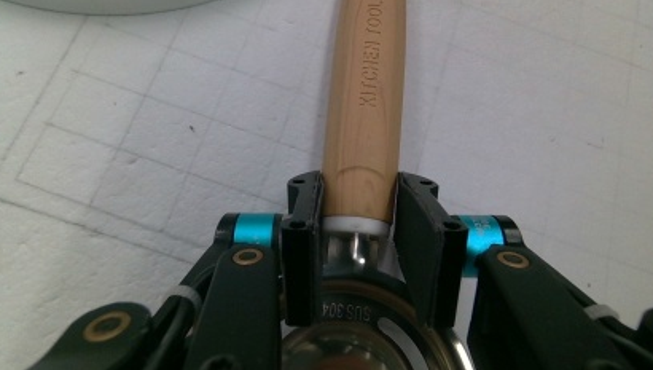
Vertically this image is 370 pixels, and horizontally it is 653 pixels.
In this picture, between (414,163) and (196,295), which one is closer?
(196,295)

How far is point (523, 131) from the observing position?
0.125 m

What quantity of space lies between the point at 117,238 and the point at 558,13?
0.182m

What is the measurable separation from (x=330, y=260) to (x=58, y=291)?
81 mm

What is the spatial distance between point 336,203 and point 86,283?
7.8cm

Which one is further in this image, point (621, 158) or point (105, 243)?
point (621, 158)

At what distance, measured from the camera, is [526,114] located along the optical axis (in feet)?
0.415

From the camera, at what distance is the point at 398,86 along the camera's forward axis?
0.093 m

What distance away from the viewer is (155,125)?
4.46 inches

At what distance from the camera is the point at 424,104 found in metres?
0.124

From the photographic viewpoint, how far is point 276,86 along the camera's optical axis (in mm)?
120

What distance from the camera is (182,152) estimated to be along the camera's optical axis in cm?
11.2

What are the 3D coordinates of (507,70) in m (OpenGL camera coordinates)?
(0.068, 0.043, -0.130)

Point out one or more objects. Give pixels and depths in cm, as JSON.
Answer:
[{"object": "handle", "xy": [363, 106], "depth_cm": 8.9}]

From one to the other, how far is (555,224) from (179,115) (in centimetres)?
13.3

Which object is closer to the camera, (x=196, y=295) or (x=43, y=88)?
(x=196, y=295)

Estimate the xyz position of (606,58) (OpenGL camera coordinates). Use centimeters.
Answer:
(11.1, 5.0, -13.5)

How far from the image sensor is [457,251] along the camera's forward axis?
0.068m
